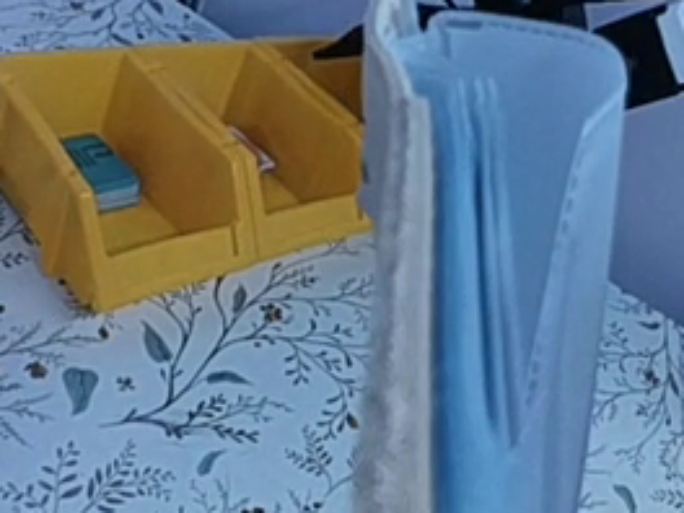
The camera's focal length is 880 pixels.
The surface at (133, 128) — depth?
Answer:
About 600 mm
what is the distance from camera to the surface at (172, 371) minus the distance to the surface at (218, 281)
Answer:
About -75 mm
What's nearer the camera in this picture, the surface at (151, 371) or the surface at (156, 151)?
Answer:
The surface at (151, 371)
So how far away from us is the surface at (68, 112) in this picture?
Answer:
About 588 mm
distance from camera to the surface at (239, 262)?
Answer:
About 554 mm
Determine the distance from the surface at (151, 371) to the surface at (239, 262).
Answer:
About 99 mm
